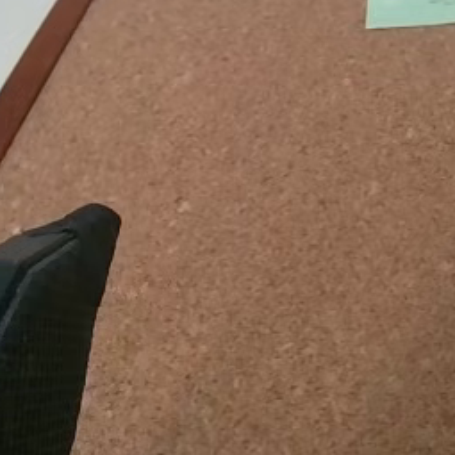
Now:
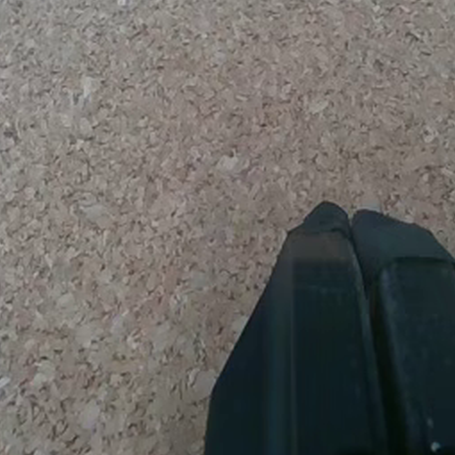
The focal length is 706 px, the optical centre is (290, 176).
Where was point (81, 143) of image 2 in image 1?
[362, 223]
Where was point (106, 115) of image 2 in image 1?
[380, 210]
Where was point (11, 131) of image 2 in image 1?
[323, 201]
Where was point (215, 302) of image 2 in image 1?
[414, 345]
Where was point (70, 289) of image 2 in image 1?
[335, 308]
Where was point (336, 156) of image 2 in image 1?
out of view
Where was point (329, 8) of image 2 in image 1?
out of view
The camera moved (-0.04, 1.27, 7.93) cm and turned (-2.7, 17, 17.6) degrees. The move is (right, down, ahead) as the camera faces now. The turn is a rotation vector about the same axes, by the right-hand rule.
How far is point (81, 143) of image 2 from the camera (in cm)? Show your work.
Match in image 1: (362, 223)
Lens distortion: small
Corrected for the turn = (362, 223) rotated by (2.7, -17, -17.6) degrees = (160, 198)
Disparity in x = 160 - 81 = 79 px
Pixels from centre = 160 - 290 = -130 px
Depth = (focal length × move right - pixels from centre × move ahead) / disparity = (706 × (-0.04) - (-130) × 7.93) / 79 = (-28.24 - (-1030.9)) / 79 = 1002.66 / 79 = 12.7 cm
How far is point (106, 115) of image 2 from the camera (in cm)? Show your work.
Match in image 1: (380, 210)
Lens distortion: small
Corrected for the turn = (380, 210) rotated by (2.7, -17, -17.6) degrees = (173, 180)
Disparity in x = 173 - 106 = 67 px
Pixels from centre = 173 - 290 = -117 px
Depth = (focal length × move right - pixels from centre × move ahead) / disparity = (706 × (-0.04) - (-117) × 7.93) / 67 = (-28.24 - (-927.81)) / 67 = 899.57 / 67 = 13.4 cm
